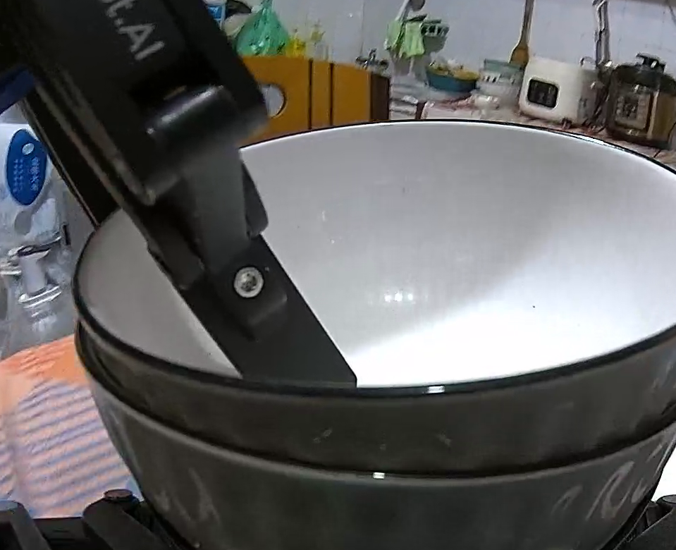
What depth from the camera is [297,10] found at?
242.0 cm

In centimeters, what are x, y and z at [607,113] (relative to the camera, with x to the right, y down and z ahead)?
(82.2, -53.4, 145.5)

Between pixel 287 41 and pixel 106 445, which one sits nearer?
pixel 106 445

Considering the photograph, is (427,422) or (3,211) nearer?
(427,422)

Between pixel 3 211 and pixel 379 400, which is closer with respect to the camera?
pixel 379 400

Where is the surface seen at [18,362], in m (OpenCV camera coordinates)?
(-0.251, 0.058, 0.354)

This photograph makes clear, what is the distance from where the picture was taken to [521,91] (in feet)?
5.301

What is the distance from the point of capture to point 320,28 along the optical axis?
2488mm

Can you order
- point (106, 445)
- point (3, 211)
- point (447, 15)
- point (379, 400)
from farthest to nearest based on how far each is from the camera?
point (447, 15), point (3, 211), point (106, 445), point (379, 400)

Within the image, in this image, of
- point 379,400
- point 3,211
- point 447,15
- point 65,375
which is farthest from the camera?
point 447,15

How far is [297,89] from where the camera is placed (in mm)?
722

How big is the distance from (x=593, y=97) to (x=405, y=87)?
859 mm

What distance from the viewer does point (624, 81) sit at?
4.511 feet

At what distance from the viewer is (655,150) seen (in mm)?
1333

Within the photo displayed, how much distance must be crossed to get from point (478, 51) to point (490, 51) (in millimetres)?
61

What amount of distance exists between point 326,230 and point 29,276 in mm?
1320

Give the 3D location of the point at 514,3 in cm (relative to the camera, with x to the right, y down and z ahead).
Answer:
(65.1, -109.1, 179.7)

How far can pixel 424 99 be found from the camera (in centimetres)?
181.4

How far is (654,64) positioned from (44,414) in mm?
1745

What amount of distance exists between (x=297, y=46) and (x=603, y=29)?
1459 mm

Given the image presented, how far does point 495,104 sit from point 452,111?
175 mm

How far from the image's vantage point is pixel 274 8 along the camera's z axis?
2.361 metres

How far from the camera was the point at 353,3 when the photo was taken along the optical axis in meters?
2.465
